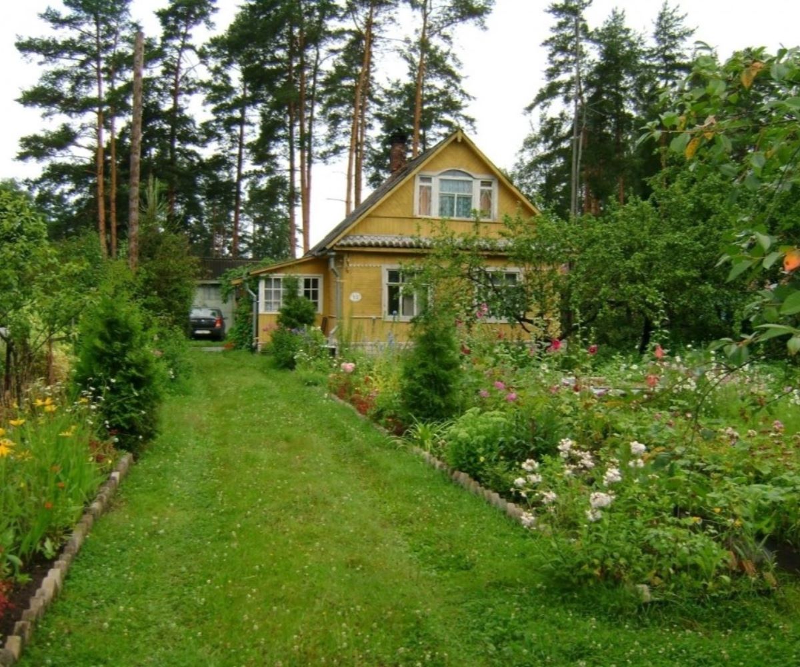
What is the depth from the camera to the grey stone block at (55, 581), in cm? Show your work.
Edge pixels: (51, 568), (60, 590)
Real span across the line of sight ≈ 14.2 cm
Span in the image = √((60 − 51)² + (590 − 568)²) = 24 px
Focal length ≈ 710 px
Depth = focal length × real span ÷ span in the image = 710 × 14.2 ÷ 24 = 420.1 cm
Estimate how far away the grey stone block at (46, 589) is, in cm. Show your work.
Edge pixels: (54, 580), (42, 599)
Real span across the line of sight ≈ 13.0 cm
Span in the image = √((54 − 42)² + (599 − 580)²) = 22 px
Depth = focal length × real span ÷ span in the image = 710 × 13.0 ÷ 22 = 419.5 cm
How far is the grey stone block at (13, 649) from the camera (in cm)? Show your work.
Edge pixels: (9, 635), (9, 666)
Real span across the line of sight ≈ 15.6 cm
Span in the image = 666 − 635 = 31 px
Depth = focal length × real span ÷ span in the image = 710 × 15.6 ÷ 31 = 357.3 cm
